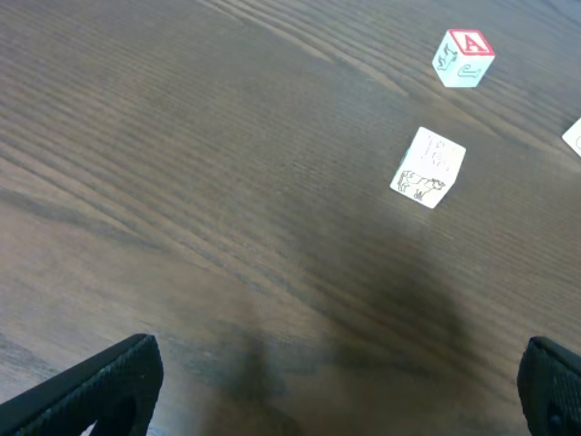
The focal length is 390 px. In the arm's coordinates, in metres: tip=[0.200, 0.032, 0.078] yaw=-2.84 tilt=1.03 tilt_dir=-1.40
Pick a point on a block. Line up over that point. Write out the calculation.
Block: pixel (426, 175)
Going straight down, the gripper lands at: (287, 403)
Error right in the picture ≈ 0.065 m
Error up in the picture ≈ 0.115 m
Picture right, in the arm's axes = (cos(yaw), sin(yaw)) = (cos(-2.84), sin(-2.84)) = (-0.955, -0.297)
Picture up, in the arm's axes = (-sin(yaw), cos(yaw)) = (0.297, -0.955)
Move = error right * picture right + error up * picture up = 0.065 * (-0.955, -0.297) + 0.115 * (0.297, -0.955) = (-0.028, -0.129) m
New position = tip + move = (0.200, 0.032) + (-0.028, -0.129) = (0.172, -0.097) m
Length of the move = sqrt((-0.028)^2 + (-0.129)^2) = 0.132 m
Lined up before the move (within 0.02 m)? 0.132 >= 0.02, so no
